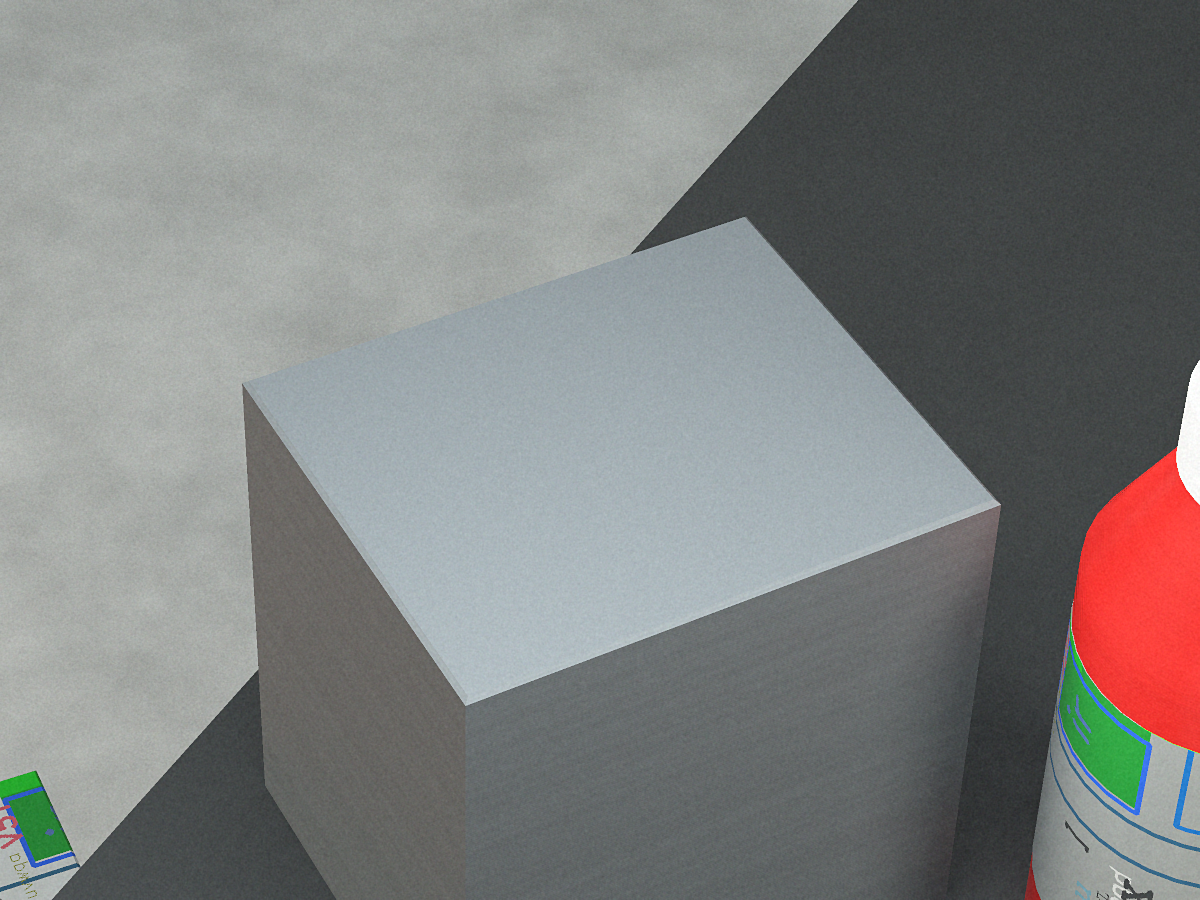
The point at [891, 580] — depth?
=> About 0.527 m from the camera.
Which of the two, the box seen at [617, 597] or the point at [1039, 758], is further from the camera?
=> The more distant is the point at [1039, 758].
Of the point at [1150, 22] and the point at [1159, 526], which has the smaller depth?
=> Should be the point at [1159, 526].
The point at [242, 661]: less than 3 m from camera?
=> yes
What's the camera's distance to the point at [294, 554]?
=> Somewhere near 0.547 m.
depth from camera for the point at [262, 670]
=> Maybe 0.585 m.
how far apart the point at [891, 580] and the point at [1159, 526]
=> About 0.040 m, straight-line.
